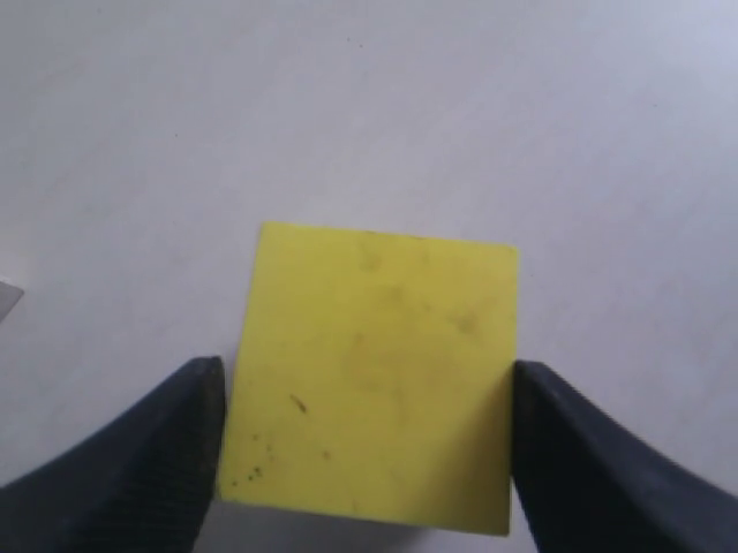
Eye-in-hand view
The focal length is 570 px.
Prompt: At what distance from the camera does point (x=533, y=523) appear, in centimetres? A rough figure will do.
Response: I'd estimate 10 centimetres.

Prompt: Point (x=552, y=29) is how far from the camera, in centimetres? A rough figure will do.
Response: Roughly 30 centimetres.

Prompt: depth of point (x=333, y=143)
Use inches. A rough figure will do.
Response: Estimated at 11 inches.

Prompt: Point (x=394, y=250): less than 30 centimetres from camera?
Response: Yes

